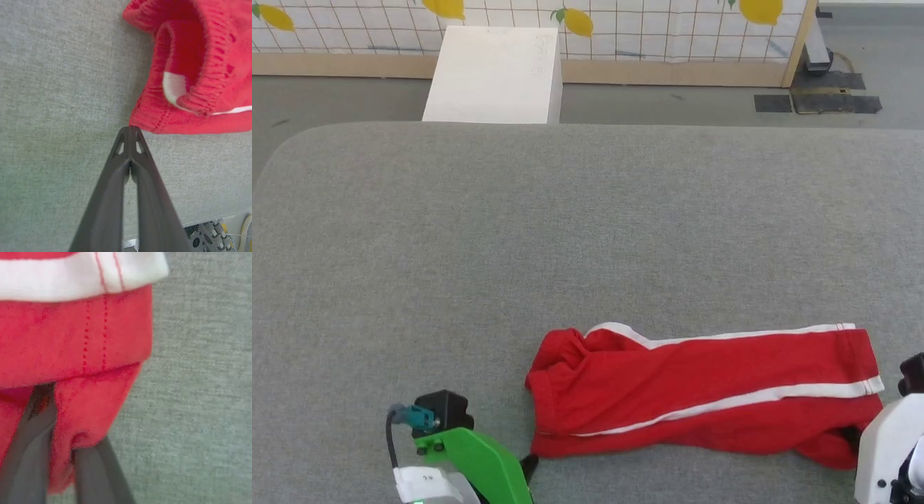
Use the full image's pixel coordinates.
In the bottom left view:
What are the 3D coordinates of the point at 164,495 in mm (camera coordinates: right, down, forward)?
(13, 41, 113)

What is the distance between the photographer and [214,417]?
0.356 ft

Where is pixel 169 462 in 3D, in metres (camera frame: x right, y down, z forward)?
(0.014, 0.029, 0.110)

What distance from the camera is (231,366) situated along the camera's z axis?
0.350ft

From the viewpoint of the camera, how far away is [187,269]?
0.336 feet

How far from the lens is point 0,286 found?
0.298 ft

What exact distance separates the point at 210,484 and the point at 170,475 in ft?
0.04

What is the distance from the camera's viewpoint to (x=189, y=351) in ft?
0.35

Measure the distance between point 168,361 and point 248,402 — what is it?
0.03m

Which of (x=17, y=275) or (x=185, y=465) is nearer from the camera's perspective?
(x=17, y=275)

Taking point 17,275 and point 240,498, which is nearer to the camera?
point 17,275

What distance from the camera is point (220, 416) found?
109 millimetres

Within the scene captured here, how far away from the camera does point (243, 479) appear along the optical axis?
0.371ft

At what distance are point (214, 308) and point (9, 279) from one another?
0.07 meters

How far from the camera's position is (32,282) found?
9.0 centimetres

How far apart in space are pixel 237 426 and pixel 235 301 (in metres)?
0.04
